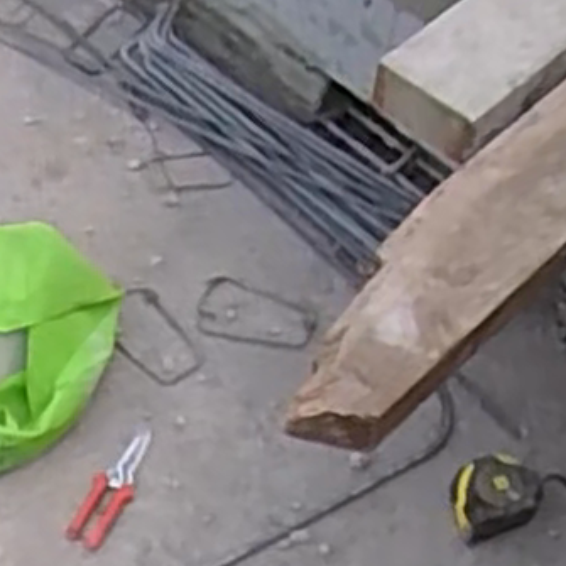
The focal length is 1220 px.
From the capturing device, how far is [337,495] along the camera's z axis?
1.510m

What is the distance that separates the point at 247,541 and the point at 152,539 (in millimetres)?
113

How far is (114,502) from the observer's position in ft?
4.763

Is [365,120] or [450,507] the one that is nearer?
[450,507]

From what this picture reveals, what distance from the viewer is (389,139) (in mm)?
1792

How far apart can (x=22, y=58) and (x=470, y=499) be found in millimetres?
953

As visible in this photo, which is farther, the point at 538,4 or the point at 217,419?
the point at 217,419

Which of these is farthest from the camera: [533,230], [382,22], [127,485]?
[382,22]

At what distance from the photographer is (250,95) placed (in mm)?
1787

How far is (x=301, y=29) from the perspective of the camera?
1.732m

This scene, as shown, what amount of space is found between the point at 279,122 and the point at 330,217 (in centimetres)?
15.8

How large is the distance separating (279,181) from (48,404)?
497 millimetres

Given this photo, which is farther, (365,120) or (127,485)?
(365,120)

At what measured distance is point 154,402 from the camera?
1.537 meters

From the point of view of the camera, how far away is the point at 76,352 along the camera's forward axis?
148.1 centimetres

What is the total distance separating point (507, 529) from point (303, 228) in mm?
496

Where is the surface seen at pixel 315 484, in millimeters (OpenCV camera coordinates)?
(38, 247, 1515)

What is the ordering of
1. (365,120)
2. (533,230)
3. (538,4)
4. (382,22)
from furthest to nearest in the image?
(365,120) > (382,22) > (538,4) > (533,230)

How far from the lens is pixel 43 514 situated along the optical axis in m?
1.433

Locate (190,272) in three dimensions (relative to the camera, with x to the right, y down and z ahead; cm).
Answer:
(-12.8, -1.4, 167.1)

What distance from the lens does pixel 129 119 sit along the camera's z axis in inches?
70.92

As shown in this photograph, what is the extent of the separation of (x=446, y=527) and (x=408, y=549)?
0.054 m

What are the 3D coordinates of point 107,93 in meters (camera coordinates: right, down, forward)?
(-0.269, -0.290, 1.844)
